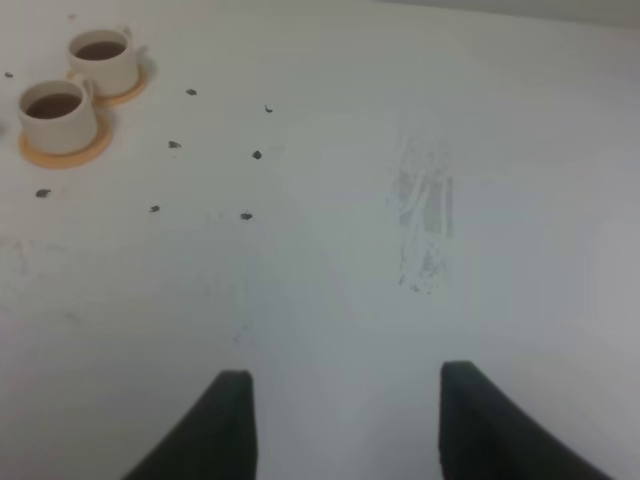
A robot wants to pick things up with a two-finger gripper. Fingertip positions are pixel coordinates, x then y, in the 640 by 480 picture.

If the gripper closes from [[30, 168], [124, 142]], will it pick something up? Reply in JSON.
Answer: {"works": false, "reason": "slips"}

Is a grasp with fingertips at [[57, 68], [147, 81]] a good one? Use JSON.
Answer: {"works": true}

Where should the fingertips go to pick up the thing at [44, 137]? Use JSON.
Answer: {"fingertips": [[54, 67], [131, 96]]}

